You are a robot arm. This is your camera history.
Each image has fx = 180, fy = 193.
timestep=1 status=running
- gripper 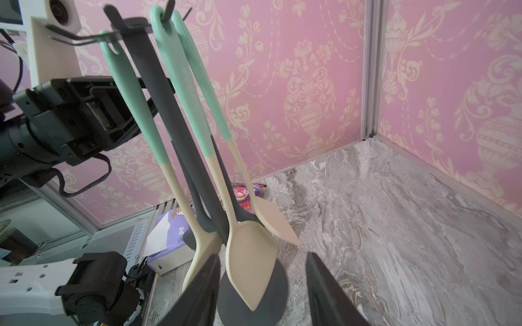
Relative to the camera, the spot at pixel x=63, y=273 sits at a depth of 0.303 meters.
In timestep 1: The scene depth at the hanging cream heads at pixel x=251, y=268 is 0.251 meters.
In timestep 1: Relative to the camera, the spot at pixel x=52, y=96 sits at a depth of 0.155 meters.
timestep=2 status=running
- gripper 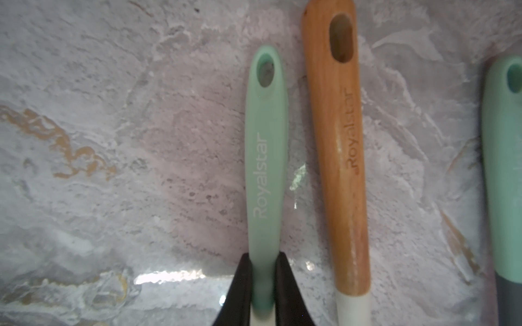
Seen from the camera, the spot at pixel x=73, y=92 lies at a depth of 0.081 meters.
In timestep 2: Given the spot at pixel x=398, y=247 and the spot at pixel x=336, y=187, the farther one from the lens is the spot at pixel x=398, y=247.
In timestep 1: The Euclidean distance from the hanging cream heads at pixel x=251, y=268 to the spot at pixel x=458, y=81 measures 0.516 meters.
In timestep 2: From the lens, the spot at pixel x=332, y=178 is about 0.081 meters away.
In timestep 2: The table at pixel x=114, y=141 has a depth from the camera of 0.085 meters.
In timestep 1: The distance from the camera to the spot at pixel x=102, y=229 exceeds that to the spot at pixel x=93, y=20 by 0.233 meters.
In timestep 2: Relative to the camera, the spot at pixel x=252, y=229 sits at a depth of 0.083 meters.
